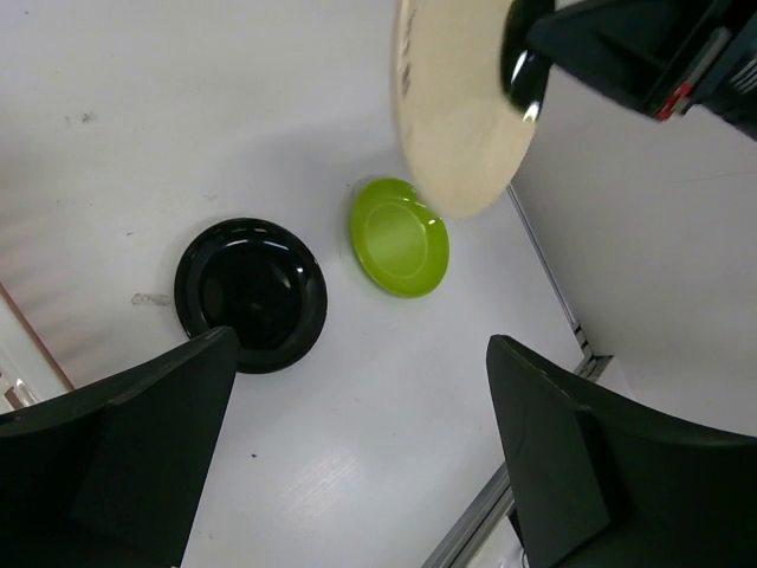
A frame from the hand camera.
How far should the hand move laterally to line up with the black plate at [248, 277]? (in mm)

120 mm to the left

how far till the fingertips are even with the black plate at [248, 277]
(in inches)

about 8.2 in

